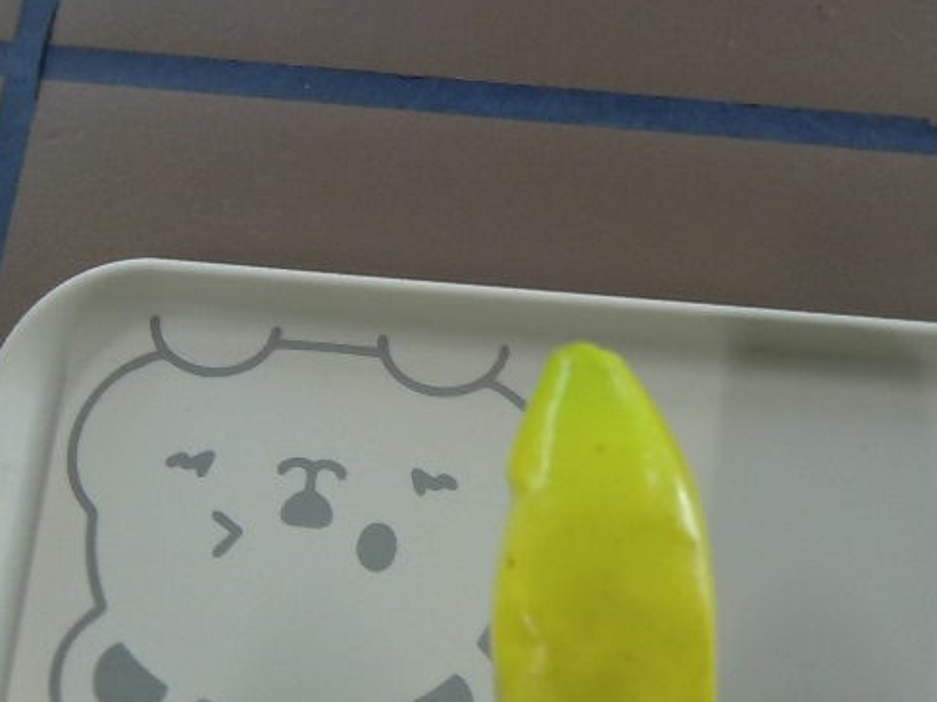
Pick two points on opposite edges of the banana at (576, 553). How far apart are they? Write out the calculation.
Actual size: about 3.2 cm
Endpoints: (501, 553), (709, 553)
Size in pixels = 709 - 501 = 208 px
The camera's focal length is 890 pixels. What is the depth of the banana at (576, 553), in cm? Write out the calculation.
Distance = focal length * actual size / size in pixels = 890 * 3.2 / 208 = 13.7 cm
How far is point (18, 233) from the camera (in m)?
0.222
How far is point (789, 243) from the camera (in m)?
0.220
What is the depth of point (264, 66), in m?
0.232
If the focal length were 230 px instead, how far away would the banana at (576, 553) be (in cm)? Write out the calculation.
Distance = focal length * actual size / size in pixels = 230 * 3.2 / 208 = 3.5 cm
